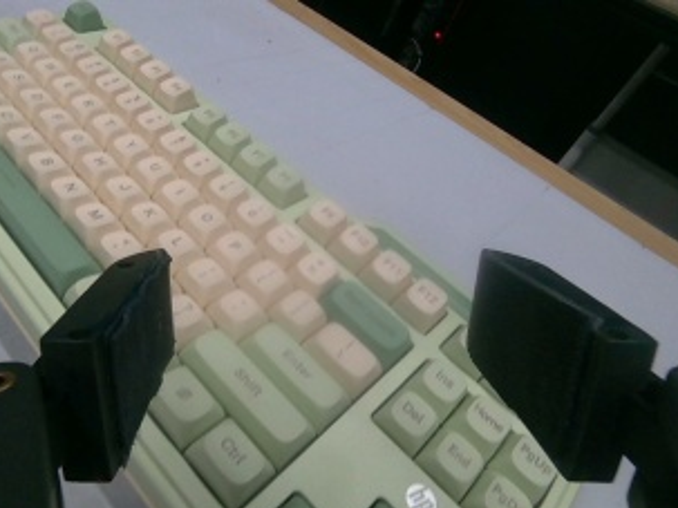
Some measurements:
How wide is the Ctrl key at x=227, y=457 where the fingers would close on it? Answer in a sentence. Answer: The Ctrl key at x=227, y=457 measures 2.2 centimeters across.
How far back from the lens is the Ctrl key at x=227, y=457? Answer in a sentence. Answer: The depth of the Ctrl key at x=227, y=457 is 14.2 centimeters.
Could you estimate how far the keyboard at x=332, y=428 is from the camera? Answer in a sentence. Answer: The keyboard at x=332, y=428 lies at roughly 16.2 centimeters from the camera.
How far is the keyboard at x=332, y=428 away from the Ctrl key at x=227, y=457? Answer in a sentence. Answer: As the crow flies, the keyboard at x=332, y=428 to the Ctrl key at x=227, y=457 is 3.8 centimeters.
